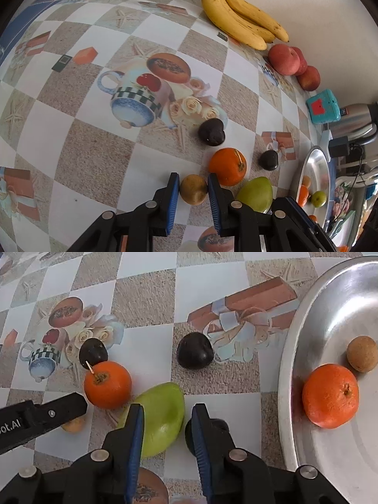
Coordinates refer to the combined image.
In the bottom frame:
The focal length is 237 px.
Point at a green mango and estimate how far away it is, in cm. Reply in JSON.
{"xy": [161, 421], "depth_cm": 13.6}
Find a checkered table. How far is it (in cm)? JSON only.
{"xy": [151, 262], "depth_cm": 23.6}
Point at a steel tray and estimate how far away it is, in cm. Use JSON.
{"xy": [294, 332], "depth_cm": 13.0}
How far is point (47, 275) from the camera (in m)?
0.30
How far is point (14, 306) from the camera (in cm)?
30.2
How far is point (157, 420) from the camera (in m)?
0.14
